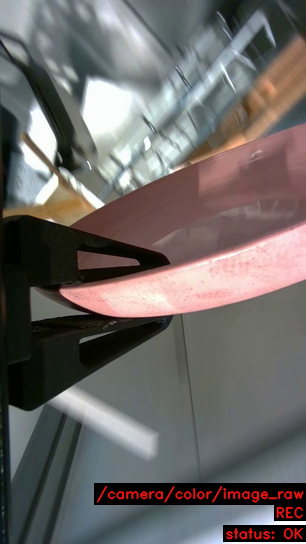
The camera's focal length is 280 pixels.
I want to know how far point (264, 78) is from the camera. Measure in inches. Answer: 13.0in.
